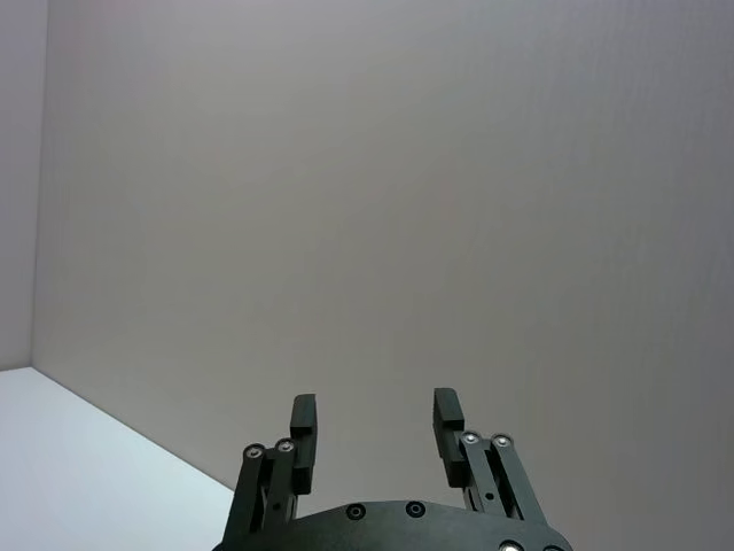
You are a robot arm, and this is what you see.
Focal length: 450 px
**How long would a straight line from the spot at (457, 119) to the spot at (463, 164) be in cm? A rough figure will do.**
3

**If I'm looking through this camera, how far away is the spot at (44, 84) in cm? A rough figure will do.**
60

**Looking at this photo, is the spot at (664, 413) or the spot at (56, 157) farther from where the picture was taken?**
spot at (56, 157)

**Which one is closer up, the spot at (457, 119) or the spot at (37, 25)?**
spot at (457, 119)

**I'm wondering how far the spot at (37, 25) is from the spot at (56, 157). Report lengths in cm. A rough figure will do.**
16

**In this picture, how far from the camera is the spot at (463, 164) in cm? A rough figure will do.**
35

